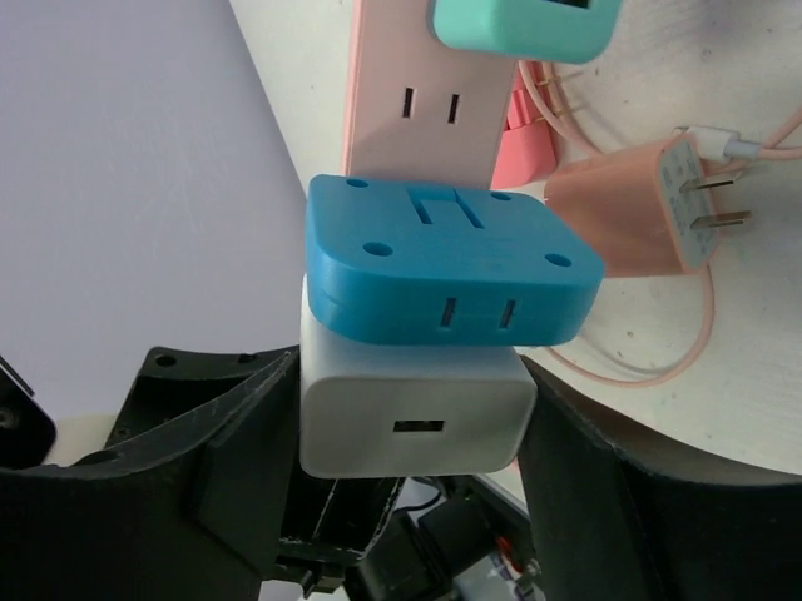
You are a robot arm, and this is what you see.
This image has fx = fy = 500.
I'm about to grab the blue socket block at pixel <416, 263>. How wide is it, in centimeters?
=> 6.1 centimeters
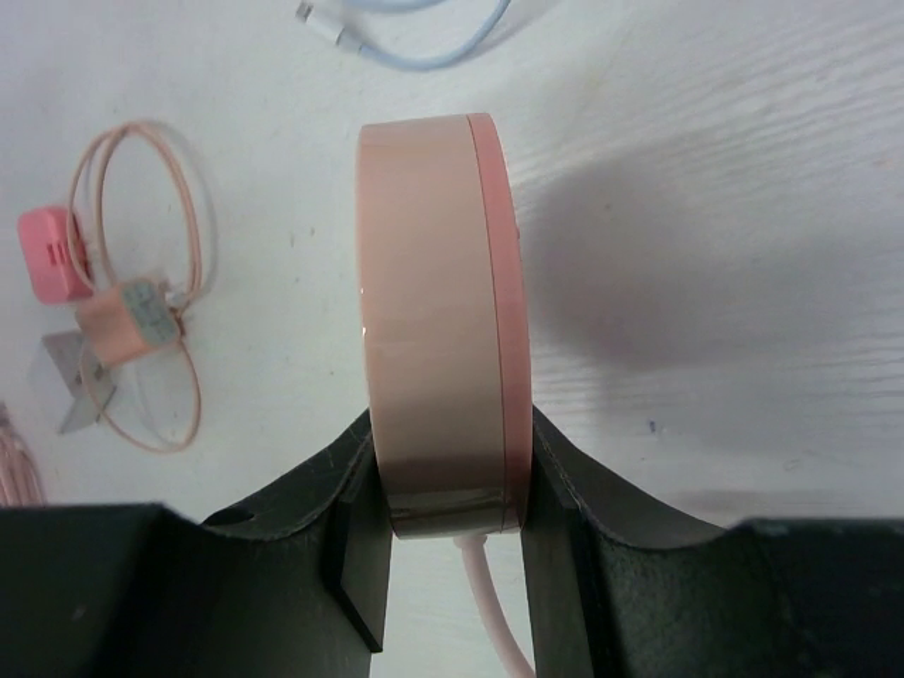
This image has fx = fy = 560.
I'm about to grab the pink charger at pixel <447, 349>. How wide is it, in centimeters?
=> 2.7 centimeters
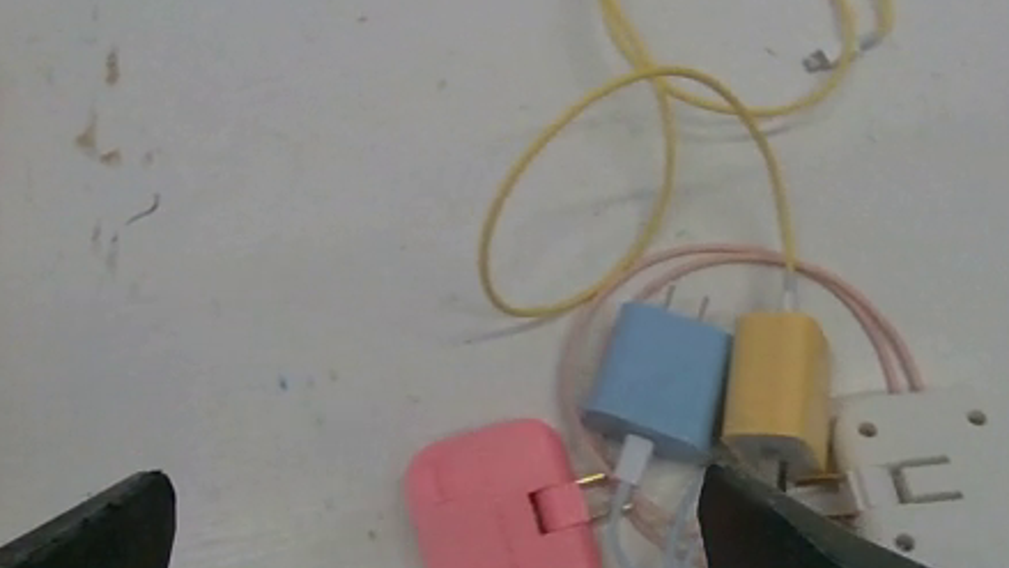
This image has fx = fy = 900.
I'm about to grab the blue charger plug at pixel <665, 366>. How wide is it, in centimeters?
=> 4.0 centimeters
